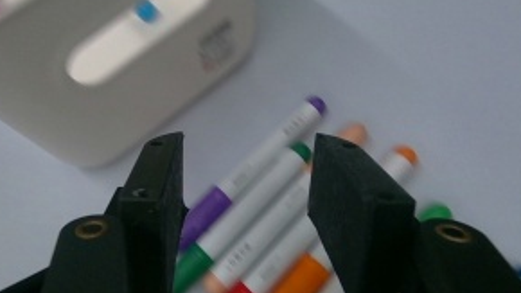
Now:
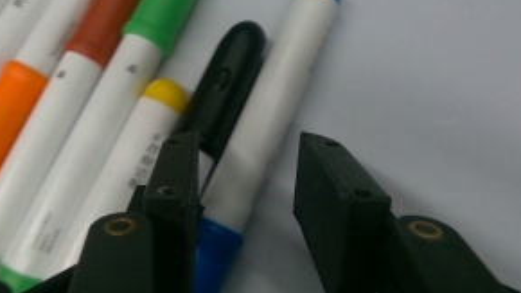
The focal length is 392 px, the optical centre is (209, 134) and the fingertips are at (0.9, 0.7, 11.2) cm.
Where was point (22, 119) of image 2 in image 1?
out of view
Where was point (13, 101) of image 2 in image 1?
[306, 283]
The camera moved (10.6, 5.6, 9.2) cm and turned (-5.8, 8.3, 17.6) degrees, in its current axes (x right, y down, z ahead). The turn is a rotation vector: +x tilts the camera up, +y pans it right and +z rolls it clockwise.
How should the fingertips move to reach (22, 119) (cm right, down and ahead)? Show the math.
Same point in image 1: out of view, so can't triangulate
Estimated depth ≈ 13.1 cm
Right of the camera = (x − centre x) × depth ÷ focal length = (22 − 209) × 13.1 ÷ 392 = -6.2 cm
Down from the camera = (y − centre y) × depth ÷ focal length = (119 − 134) × 13.1 ÷ 392 = -0.5 cm
Offset = (right, down, depth) − fingertips = (-6.2, -0.5, 13.1) − (0.9, 0.7, 11.2) = (-7.1, -1.2, 1.9) cm
Is that point where the fingertips would close? no
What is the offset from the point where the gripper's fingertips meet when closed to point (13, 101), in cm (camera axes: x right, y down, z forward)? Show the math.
Same point in image 1: (306, 283)
Lens distortion: small
With the camera's turn undone = (306, 283) rotated by (5.8, -8.3, -17.6) degrees = (278, 210)
Shift in x = 278 − 13 = 265 px
Pixels from centre = 278 − 209 = 69 px
Depth = (focal length × move right − pixels from centre × move ahead) ÷ shift = (392 × 10.6 − 69 × 9.2) ÷ 265 = (4155.2 − 634.8) ÷ 265 = 3520.4 ÷ 265 = 13.3 cm
Right of the camera = (x − centre x) × depth ÷ focal length = (13 − 209) × 13.3 ÷ 392 = -6.7 cm
Down from the camera = (y − centre y) × depth ÷ focal length = (101 − 134) × 13.3 ÷ 392 = -1.1 cm
Offset = (right, down, depth) − fingertips = (-6.7, -1.1, 13.3) − (0.9, 0.7, 11.2) = (-7.6, -1.8, 2.1) cm
Is that point where the fingertips would close? no
